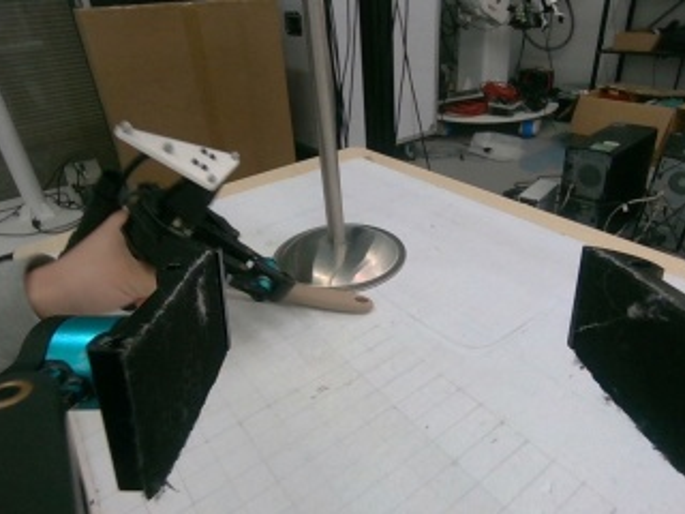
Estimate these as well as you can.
> The spot at column 206, row 69 or the spot at column 472, row 193: which one is farther away from the camera?
the spot at column 206, row 69
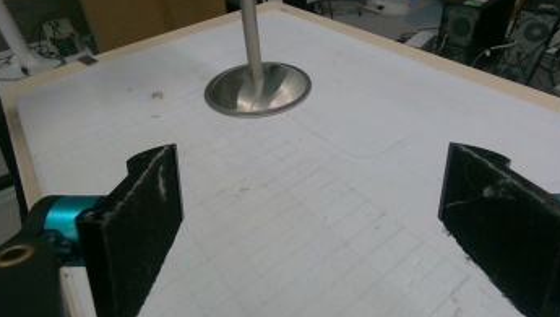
> The spot at column 393, row 184 or the spot at column 21, row 174: which one is farther away from the camera?
the spot at column 21, row 174
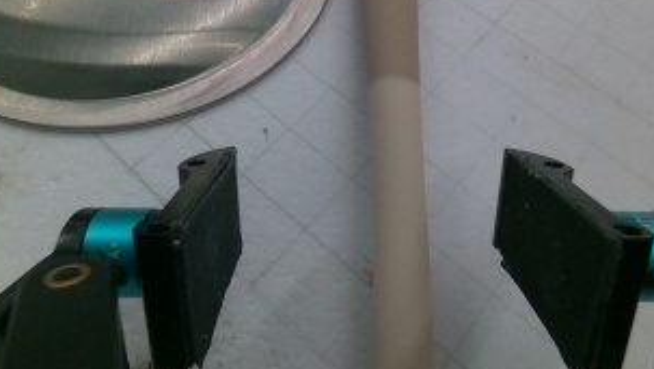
> The spot at column 50, row 272 or the spot at column 374, row 193: which one is farther away from the camera?
the spot at column 374, row 193
